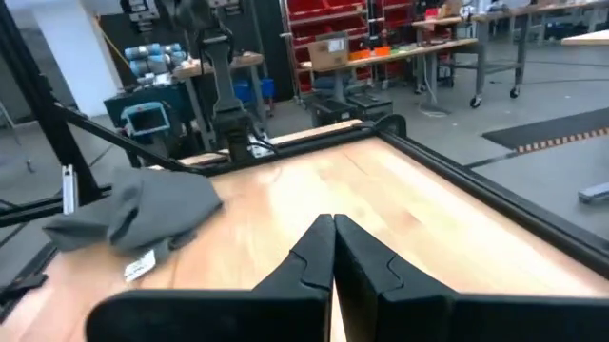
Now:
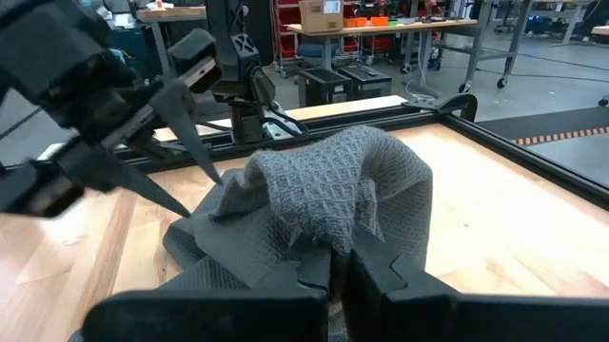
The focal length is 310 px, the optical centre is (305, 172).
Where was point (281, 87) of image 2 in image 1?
[300, 118]
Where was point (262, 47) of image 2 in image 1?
[280, 85]
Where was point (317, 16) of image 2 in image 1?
[323, 55]
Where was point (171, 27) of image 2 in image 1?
[202, 79]
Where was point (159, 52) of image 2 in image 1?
[191, 100]
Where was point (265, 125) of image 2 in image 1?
[250, 149]
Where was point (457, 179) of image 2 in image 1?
[366, 171]
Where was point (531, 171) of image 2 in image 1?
[419, 162]
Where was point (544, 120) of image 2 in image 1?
[554, 124]
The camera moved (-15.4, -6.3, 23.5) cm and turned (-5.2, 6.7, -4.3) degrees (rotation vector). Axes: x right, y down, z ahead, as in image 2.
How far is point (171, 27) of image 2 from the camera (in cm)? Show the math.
Same point in image 1: (202, 79)
Lens distortion: small
With the camera's turn undone = (202, 79) rotated by (5.2, -6.7, 4.3) degrees = (165, 32)
Shift in x = 165 - 171 = -6 px, too small to triangulate
Estimated depth ≈ 197.7 cm
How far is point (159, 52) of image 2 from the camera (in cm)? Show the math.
Same point in image 1: (191, 100)
Lens distortion: small
With the camera's turn undone = (191, 100) rotated by (5.2, -6.7, 4.3) degrees = (151, 54)
Shift in x = 151 - 159 = -8 px, too small to triangulate
Estimated depth ≈ 198.1 cm
